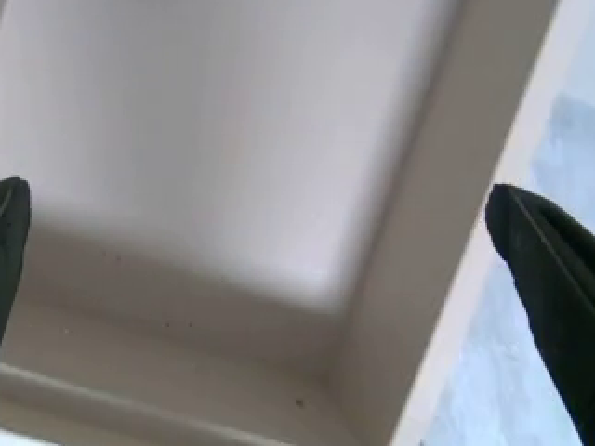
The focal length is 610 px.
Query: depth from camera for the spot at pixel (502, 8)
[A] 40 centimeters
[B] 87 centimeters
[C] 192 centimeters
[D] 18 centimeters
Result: [A] 40 centimeters
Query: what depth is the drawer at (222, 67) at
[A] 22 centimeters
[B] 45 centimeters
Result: [B] 45 centimeters
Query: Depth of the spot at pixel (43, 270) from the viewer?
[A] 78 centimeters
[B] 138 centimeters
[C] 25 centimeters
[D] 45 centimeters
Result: [D] 45 centimeters
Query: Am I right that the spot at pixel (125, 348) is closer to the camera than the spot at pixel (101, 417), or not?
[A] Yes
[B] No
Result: [B] No
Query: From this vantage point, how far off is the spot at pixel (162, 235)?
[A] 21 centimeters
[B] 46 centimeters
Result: [B] 46 centimeters
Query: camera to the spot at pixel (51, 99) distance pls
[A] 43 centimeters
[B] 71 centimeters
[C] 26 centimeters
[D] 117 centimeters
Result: [A] 43 centimeters
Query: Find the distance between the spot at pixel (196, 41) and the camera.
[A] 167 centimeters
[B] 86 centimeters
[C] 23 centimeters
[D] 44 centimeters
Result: [D] 44 centimeters
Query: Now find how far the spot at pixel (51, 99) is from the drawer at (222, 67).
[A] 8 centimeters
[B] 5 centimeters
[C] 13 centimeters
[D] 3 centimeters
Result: [C] 13 centimeters
